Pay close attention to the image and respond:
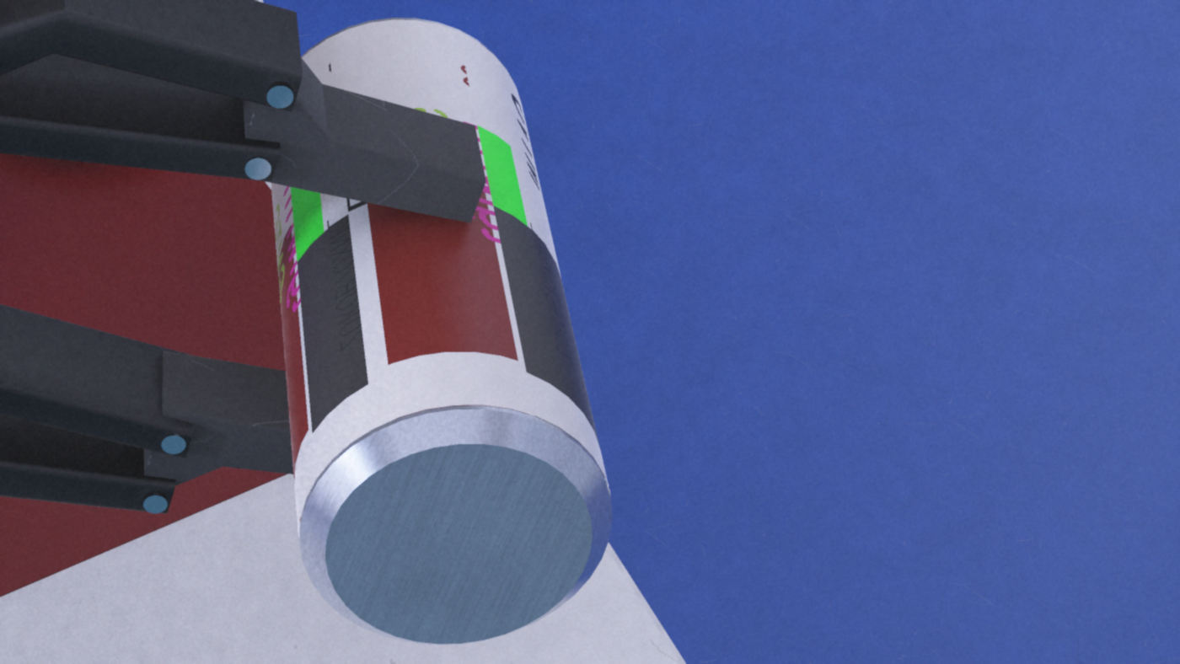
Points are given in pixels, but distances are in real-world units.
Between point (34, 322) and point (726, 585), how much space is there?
1.02m

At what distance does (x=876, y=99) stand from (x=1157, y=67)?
20.9 cm

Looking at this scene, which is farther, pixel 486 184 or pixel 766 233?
pixel 766 233

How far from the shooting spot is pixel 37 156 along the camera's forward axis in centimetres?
42.8

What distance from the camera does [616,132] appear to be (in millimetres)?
1761

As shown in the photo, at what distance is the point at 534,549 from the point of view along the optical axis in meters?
0.42

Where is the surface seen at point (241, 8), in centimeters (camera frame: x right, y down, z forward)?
(-6.0, -5.6, 43.8)

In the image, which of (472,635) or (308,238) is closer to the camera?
(472,635)

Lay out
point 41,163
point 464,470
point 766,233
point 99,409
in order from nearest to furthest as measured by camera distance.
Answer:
1. point 464,470
2. point 99,409
3. point 41,163
4. point 766,233

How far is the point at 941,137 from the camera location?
1.76 m

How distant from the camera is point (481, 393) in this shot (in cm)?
41.3

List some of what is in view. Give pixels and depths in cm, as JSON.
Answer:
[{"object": "can", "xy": [436, 372], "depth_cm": 41.7}]

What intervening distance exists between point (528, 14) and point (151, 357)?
4.582ft

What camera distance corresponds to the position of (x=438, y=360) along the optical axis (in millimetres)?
420

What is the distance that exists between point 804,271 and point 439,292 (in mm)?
1238

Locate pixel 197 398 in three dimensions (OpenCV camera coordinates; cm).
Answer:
(-7.4, 1.3, 47.4)

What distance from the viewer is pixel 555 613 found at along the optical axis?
1.806ft

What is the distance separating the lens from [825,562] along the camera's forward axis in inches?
58.34
